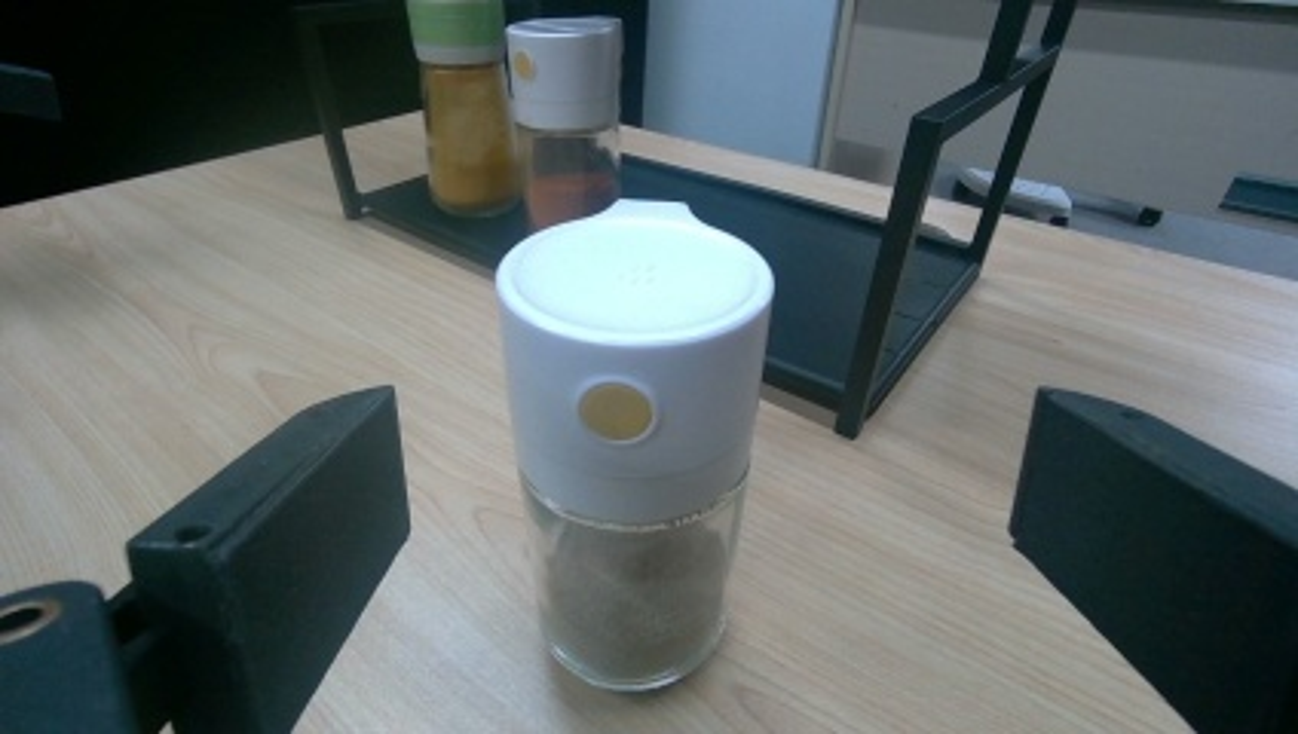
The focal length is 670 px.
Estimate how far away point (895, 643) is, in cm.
21.0
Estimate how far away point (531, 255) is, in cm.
14.0
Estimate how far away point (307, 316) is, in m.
0.40
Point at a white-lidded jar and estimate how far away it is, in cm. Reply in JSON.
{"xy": [632, 289], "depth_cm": 12.9}
